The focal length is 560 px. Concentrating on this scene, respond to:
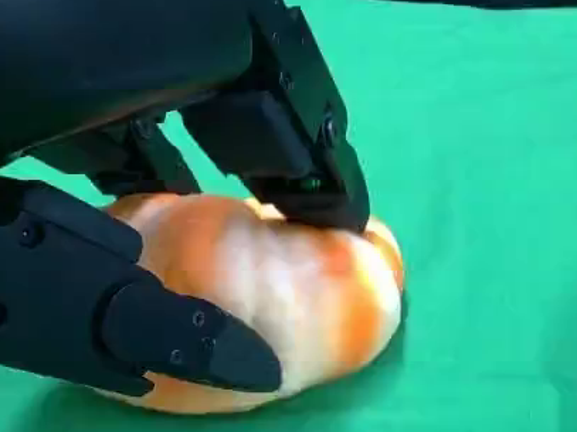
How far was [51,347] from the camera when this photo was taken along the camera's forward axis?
97mm

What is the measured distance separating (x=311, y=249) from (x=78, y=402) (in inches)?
3.30

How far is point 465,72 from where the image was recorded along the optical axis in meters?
0.32

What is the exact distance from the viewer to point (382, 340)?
16.1cm

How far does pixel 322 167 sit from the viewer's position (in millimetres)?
134

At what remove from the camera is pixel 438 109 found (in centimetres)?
29.2

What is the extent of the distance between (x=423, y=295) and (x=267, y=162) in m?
0.09

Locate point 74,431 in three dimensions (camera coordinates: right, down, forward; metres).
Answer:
(-0.061, 0.062, 0.155)

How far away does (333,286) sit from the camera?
0.15 meters

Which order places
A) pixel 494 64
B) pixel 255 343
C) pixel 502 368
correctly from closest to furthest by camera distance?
1. pixel 255 343
2. pixel 502 368
3. pixel 494 64

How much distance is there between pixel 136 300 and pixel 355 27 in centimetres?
32.4

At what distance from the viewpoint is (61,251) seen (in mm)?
98

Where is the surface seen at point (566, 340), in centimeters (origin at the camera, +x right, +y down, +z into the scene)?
(8.5, 3.9, 17.4)

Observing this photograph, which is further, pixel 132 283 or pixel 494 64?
pixel 494 64

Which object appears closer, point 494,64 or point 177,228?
point 177,228

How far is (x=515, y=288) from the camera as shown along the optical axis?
19.2cm

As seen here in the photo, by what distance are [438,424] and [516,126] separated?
0.17 m

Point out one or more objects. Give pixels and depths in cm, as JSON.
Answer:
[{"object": "round orange-and-white glazed bread", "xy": [262, 296], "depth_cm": 14.0}]
